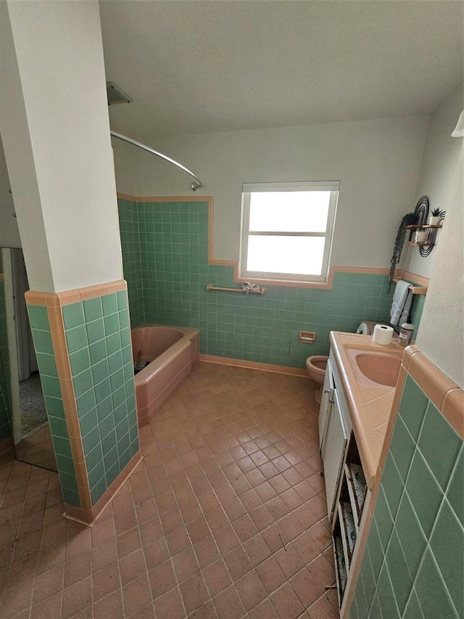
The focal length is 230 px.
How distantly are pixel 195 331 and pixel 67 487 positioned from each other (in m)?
1.78

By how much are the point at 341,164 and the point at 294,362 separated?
2002 millimetres

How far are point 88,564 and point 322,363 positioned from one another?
223 cm

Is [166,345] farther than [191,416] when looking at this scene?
Yes

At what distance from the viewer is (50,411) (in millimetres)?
1093

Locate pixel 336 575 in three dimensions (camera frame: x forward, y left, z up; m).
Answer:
(1.03, -0.46, -1.17)

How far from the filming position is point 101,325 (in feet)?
3.85

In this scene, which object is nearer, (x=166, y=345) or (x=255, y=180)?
(x=255, y=180)

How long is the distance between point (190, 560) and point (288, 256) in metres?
2.41

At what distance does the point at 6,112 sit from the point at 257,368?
2.65m

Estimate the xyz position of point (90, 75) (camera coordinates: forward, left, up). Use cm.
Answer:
(103, 62, 102)

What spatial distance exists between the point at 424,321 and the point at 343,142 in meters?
2.23

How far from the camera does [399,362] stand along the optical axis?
149cm

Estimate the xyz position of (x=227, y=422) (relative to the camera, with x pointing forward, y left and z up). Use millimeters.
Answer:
(1962, 39, -946)

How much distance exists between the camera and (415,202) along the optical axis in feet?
6.69

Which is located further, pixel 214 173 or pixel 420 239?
pixel 214 173

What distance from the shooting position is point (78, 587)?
39.3 inches

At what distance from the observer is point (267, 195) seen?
2434 mm

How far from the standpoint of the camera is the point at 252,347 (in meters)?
2.75

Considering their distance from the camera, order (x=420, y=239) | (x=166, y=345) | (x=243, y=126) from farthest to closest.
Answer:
(x=166, y=345) > (x=243, y=126) > (x=420, y=239)

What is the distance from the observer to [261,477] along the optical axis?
1.50 meters

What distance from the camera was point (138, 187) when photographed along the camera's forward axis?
2.67m

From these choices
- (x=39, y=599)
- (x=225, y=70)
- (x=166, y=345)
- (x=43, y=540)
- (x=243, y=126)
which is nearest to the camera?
(x=39, y=599)
